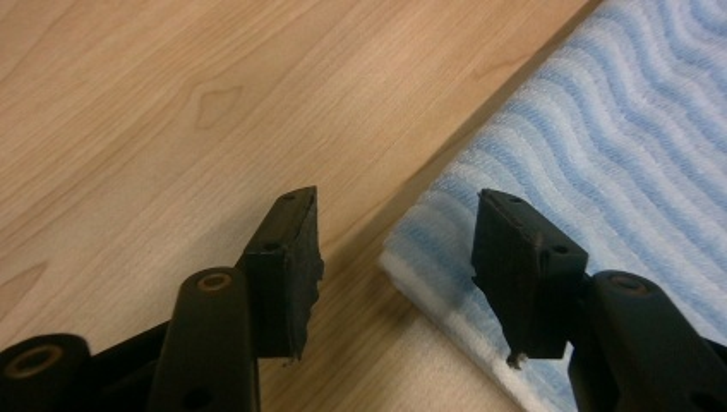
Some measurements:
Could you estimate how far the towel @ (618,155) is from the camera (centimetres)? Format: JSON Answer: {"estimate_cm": 14.0}
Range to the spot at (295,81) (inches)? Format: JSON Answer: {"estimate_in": 5.4}
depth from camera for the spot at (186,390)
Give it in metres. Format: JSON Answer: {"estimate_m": 0.048}
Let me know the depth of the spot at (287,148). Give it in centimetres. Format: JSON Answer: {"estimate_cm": 13.3}
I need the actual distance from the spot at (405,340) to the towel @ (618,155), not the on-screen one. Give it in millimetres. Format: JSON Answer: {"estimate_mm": 106}
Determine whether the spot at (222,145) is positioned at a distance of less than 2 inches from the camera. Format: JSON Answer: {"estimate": false}
